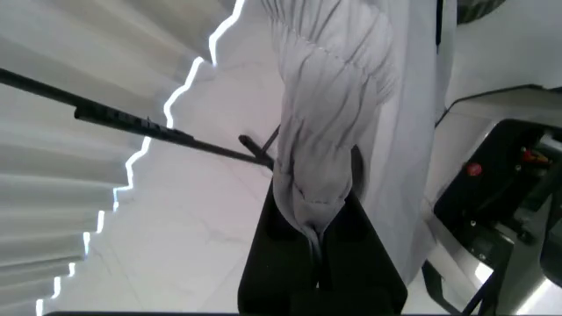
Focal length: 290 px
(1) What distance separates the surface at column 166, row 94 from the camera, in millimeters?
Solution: It's about 1455 millimeters away.
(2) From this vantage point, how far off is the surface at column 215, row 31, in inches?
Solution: Looks like 55.3 inches.
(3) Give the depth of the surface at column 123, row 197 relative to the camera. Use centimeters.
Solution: Its depth is about 155.1 centimeters.
